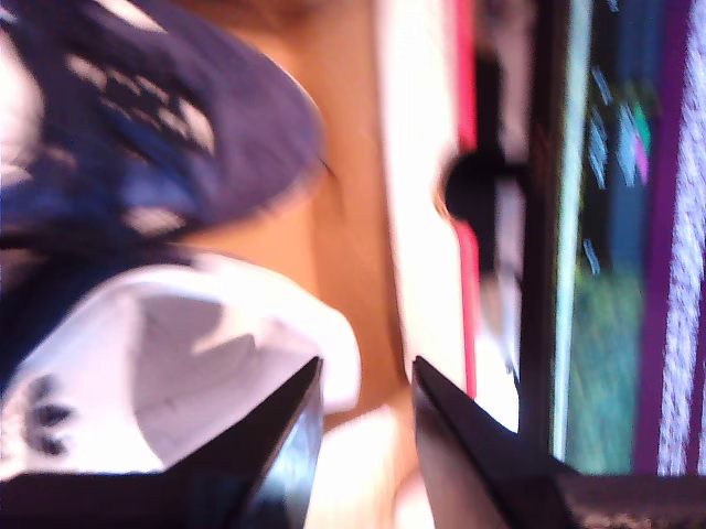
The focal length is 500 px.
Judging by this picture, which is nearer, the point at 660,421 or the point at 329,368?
the point at 329,368

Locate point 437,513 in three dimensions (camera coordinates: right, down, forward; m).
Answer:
(0.016, 0.053, 0.106)

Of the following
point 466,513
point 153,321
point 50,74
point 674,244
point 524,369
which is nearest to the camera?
point 466,513

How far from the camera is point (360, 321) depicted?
274 millimetres

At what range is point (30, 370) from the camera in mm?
134

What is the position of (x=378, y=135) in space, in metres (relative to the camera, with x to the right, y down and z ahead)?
(0.009, -0.061, 0.235)

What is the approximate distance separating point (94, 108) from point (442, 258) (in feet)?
0.468

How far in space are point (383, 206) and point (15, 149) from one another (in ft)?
0.508

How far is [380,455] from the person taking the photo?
1.198ft

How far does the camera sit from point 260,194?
0.219 metres

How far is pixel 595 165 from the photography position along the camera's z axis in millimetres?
232

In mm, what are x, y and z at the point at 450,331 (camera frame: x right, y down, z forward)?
(41, 30, 224)

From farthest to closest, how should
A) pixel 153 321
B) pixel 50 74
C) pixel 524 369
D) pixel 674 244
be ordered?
pixel 524 369
pixel 674 244
pixel 153 321
pixel 50 74

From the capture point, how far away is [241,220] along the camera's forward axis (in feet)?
0.719

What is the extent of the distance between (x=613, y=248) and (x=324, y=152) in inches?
5.85

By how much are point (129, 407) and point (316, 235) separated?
6.16 inches

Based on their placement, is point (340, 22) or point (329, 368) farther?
point (340, 22)

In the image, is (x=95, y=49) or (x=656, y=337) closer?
(x=95, y=49)

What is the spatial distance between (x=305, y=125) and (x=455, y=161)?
0.230 feet

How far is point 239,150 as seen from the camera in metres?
0.199

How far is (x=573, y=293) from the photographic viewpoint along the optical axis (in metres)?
0.244

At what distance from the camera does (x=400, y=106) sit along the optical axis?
221 millimetres
